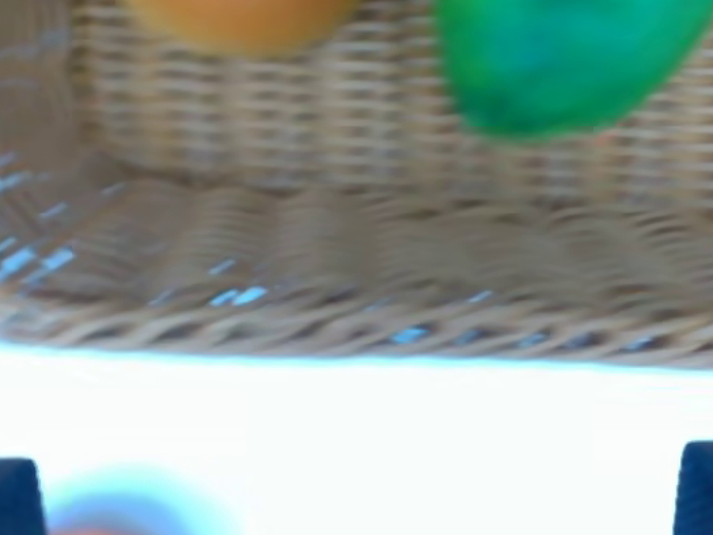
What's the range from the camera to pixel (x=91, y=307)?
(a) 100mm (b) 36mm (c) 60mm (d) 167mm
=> d
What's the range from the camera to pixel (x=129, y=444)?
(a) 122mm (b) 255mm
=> b
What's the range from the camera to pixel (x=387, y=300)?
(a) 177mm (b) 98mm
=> a
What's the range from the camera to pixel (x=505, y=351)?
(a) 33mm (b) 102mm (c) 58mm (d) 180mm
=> d
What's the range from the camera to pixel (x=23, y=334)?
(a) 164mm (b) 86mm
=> a
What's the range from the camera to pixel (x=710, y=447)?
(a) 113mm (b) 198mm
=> a
